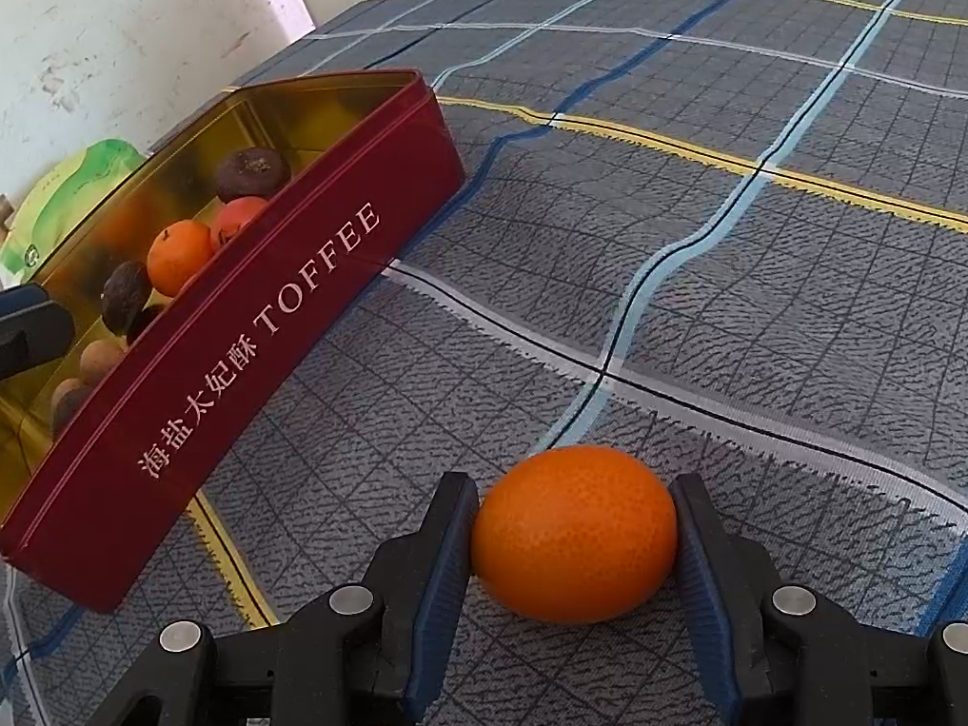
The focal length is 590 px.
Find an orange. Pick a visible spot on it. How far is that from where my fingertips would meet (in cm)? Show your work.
Where the fingertips would meet: at (572, 495), depth ~ 12.9 cm
Orange: at (574, 534), depth ~ 9.8 cm
Ahead = object depth - fingertip depth = 9.8 - 12.9 = -3.1 cm
Right of the fingertips ~ 0.0 cm
Down from the fingertips ~ -0.2 cm
Straight-line distance = sqrt(ahead**2 + right**2 + down**2) = sqrt((-3.1)**2 + 0.0**2 + (-0.2)**2) = 3.1 cm
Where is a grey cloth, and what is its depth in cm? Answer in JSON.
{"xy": [852, 282], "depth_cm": 15.9}
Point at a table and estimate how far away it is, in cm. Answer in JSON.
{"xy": [899, 282], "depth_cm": 15.3}
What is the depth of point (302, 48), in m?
0.51
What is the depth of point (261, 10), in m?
0.92
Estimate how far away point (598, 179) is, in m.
0.21
